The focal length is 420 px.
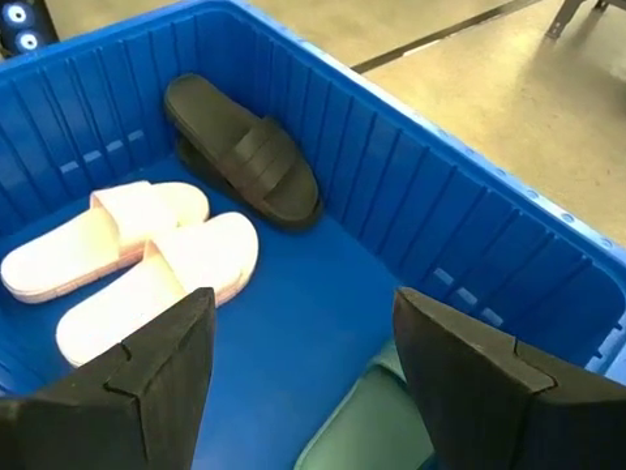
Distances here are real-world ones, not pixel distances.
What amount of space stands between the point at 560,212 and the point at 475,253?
0.295 ft

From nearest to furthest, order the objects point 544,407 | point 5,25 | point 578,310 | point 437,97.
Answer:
point 544,407 → point 578,310 → point 5,25 → point 437,97

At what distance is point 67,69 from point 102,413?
0.508 meters

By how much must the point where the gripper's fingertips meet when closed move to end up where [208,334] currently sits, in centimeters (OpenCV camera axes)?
(-2.3, 0.4, -2.1)

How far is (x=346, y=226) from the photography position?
0.570 meters

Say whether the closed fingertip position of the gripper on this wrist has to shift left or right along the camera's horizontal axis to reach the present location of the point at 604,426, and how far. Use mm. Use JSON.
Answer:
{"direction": "right", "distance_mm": 34}

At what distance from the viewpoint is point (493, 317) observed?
1.499ft

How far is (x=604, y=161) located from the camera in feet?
6.748

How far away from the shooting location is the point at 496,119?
2169 mm

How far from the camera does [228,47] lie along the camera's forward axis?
55.2 centimetres

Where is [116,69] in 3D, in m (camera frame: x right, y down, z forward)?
(-0.234, -0.197, 0.482)

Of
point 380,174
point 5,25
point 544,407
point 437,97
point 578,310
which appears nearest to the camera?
point 544,407

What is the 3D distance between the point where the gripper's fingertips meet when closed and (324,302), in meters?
0.410

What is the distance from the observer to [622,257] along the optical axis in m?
0.343

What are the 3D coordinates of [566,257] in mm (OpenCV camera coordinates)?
(208, 19, 369)

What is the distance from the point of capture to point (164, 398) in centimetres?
6.4

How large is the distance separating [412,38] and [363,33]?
29.3 cm

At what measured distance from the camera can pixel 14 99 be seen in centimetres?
41.7

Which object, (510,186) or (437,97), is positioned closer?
(510,186)

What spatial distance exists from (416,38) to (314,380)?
8.340 feet

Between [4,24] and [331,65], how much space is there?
73.46 inches

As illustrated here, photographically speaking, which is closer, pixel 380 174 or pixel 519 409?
pixel 519 409

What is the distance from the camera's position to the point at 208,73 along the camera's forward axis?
0.571 m

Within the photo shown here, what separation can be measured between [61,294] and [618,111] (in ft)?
8.860

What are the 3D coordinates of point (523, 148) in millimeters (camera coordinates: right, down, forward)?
(974, -405, 2060)

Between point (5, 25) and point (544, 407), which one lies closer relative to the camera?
point (544, 407)

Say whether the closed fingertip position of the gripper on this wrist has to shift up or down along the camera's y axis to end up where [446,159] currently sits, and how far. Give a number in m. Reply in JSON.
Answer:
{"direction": "up", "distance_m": 0.087}
